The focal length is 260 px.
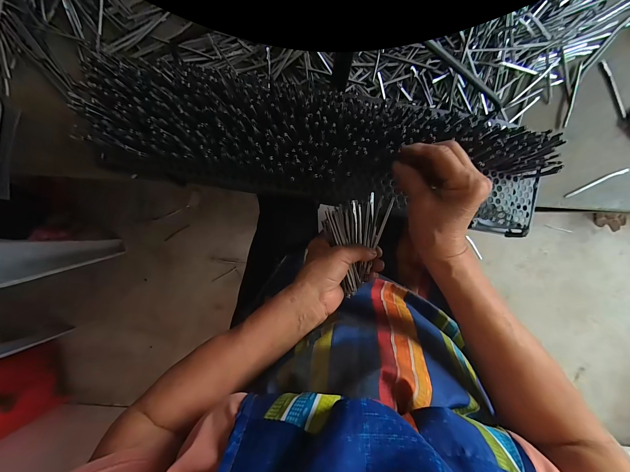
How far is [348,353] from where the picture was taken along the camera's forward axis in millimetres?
273

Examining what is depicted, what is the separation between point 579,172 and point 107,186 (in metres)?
1.191

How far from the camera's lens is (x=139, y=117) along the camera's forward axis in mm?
312

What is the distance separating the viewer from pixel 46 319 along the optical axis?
31.30 inches

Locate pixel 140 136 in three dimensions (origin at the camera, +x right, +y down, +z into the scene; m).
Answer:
(-0.207, -0.118, 0.314)

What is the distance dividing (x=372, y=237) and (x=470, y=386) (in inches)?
7.67

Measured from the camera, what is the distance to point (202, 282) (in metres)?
0.936

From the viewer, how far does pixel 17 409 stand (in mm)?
782

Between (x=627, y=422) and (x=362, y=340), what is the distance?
1.362 metres

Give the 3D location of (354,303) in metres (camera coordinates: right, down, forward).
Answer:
(0.055, 0.093, 0.363)

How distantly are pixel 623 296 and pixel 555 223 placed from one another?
36.9 cm

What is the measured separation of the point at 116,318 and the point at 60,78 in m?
0.861

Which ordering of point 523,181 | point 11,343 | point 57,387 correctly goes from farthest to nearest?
point 57,387, point 11,343, point 523,181

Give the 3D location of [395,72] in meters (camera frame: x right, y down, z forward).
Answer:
(0.122, -0.249, 0.403)

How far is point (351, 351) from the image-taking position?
0.273m

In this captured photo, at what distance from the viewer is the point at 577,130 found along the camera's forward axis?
1.395ft

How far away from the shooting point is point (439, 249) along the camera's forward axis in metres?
0.263

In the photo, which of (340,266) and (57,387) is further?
(57,387)

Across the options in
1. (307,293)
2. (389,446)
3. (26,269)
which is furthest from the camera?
(26,269)

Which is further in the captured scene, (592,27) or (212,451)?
(592,27)

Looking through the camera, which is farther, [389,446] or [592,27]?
[592,27]

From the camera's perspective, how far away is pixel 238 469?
164 millimetres

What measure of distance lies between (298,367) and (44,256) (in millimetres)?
761
